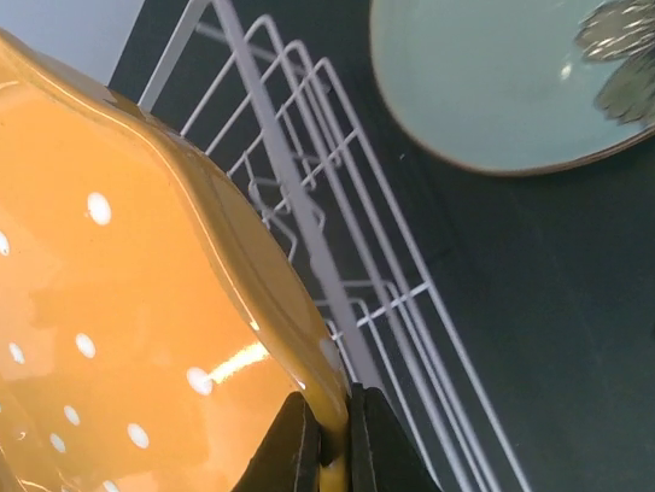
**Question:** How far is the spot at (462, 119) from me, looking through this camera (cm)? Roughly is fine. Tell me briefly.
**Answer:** The depth is 26 centimetres.

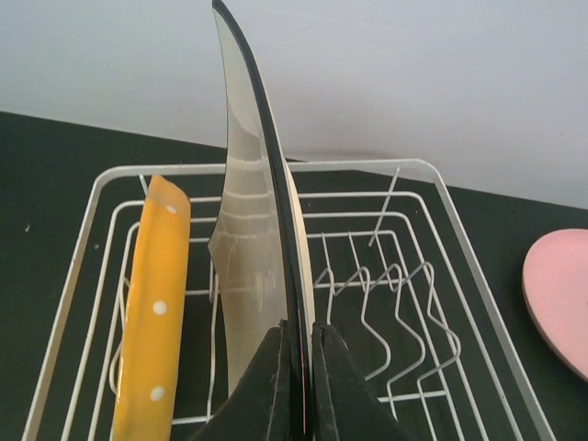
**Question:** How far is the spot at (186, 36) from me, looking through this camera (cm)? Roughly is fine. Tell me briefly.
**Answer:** The depth is 38 centimetres.

